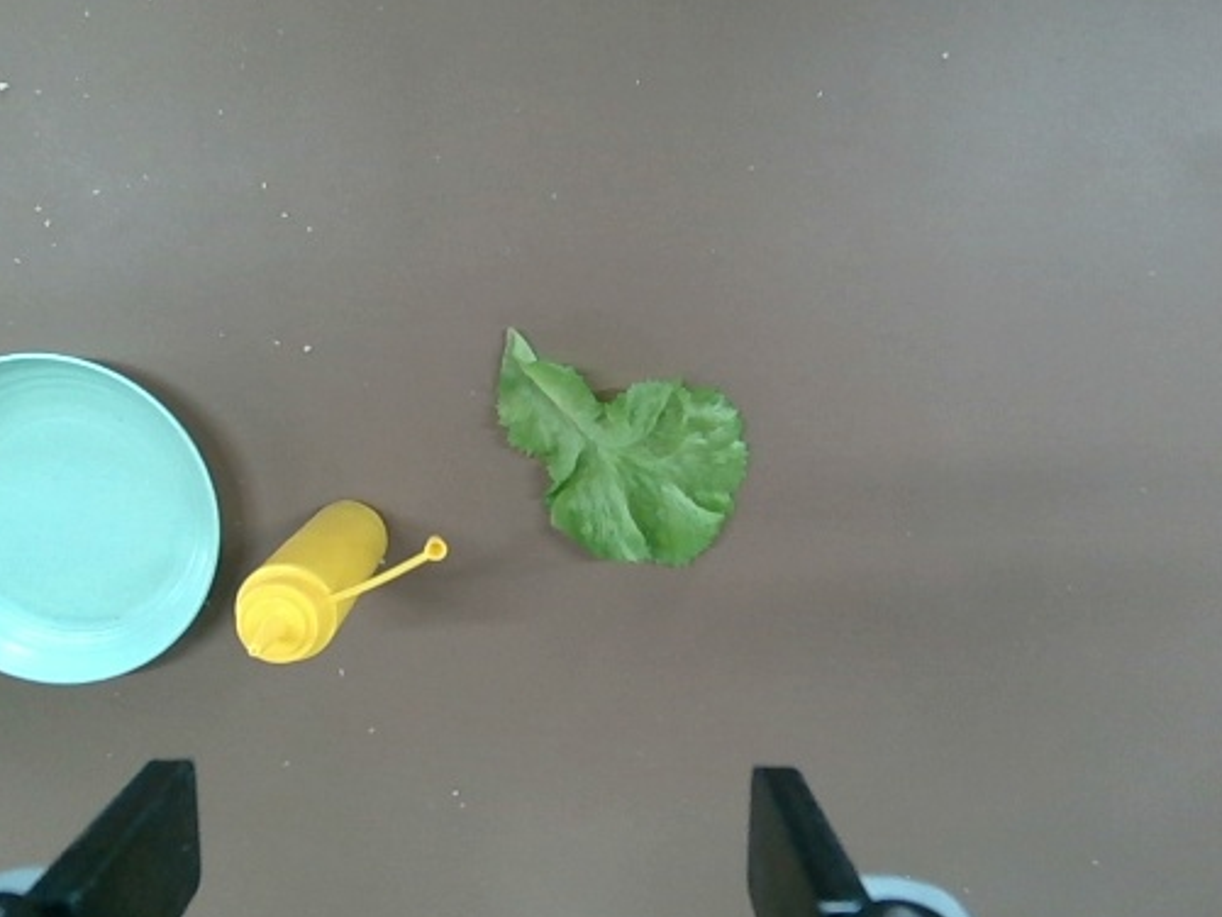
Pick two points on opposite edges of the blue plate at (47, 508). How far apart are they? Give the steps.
Physical size ≈ 19.5 cm
Edge pixels: (50, 357), (50, 681)
Size in the image = 681 − 357 = 324 px
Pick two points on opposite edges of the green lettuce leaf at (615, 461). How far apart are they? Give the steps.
Physical size ≈ 14.1 cm
Edge pixels: (505, 428), (732, 496)
Size in the image = √((732 − 505)² + (496 − 428)²) = 237 px
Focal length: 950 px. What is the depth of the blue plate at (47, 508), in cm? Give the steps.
Depth = focal length × physical size ÷ size in the image = 950 × 19.5 ÷ 324 = 57.2 cm
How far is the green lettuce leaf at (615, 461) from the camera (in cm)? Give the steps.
Depth = focal length × physical size ÷ size in the image = 950 × 14.1 ÷ 237 = 56.5 cm
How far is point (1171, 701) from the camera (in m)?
0.59
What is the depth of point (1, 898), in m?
0.11
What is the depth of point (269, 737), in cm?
59.6
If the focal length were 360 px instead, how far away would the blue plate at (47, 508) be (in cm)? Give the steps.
Depth = focal length × physical size ÷ size in the image = 360 × 19.5 ÷ 324 = 21.7 cm
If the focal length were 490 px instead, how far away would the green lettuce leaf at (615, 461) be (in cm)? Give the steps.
Depth = focal length × physical size ÷ size in the image = 490 × 14.1 ÷ 237 = 29.2 cm
